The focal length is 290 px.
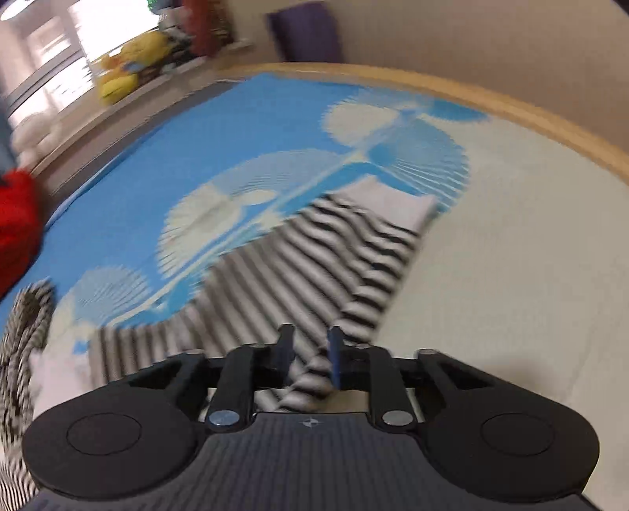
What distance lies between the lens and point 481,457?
0.040 m

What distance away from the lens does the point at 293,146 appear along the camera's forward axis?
0.426 m

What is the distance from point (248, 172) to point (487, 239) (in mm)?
327

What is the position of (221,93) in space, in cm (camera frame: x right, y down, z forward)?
(-29.5, -54.6, 80.1)

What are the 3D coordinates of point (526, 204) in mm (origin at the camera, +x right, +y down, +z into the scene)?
(226, -62, 249)

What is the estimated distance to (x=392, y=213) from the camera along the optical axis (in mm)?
261

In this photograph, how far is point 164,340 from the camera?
0.737 ft

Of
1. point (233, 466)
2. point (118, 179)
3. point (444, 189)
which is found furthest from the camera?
point (118, 179)

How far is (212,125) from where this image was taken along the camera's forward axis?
595 millimetres

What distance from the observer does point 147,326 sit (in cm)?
23.2

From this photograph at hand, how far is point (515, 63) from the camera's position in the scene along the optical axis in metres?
0.488

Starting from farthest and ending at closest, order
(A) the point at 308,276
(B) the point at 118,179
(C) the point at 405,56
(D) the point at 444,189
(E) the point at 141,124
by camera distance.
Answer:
1. (E) the point at 141,124
2. (C) the point at 405,56
3. (B) the point at 118,179
4. (D) the point at 444,189
5. (A) the point at 308,276

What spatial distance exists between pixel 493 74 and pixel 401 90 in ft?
1.307

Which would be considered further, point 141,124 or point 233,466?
point 141,124

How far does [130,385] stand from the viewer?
6.4 centimetres

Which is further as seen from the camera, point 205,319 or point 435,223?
point 435,223

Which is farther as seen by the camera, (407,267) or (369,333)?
(407,267)

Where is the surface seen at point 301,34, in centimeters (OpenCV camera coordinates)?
(-4.2, -79.6, 79.5)

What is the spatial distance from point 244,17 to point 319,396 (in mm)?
1297

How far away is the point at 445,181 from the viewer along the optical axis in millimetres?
301

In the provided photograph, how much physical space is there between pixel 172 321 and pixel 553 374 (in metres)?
0.314

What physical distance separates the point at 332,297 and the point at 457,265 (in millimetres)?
112

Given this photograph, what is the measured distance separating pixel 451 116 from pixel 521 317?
0.334 metres
